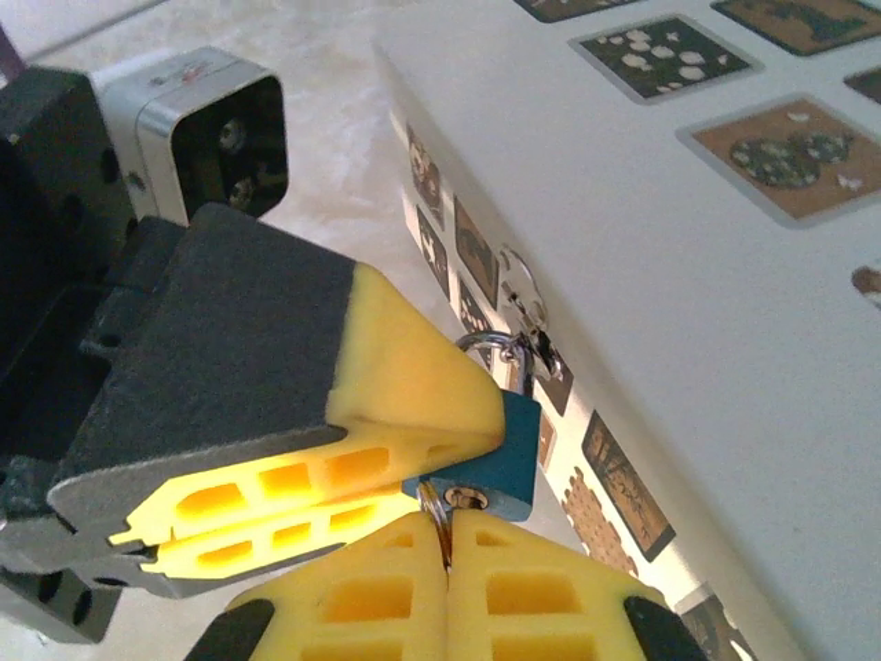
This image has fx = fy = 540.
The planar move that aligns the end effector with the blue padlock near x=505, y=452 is 0.5 in to the right and 0.3 in up.
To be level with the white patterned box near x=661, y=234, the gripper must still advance 1.9 in.
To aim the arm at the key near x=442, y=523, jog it 0.0 in to the left and 0.4 in up.
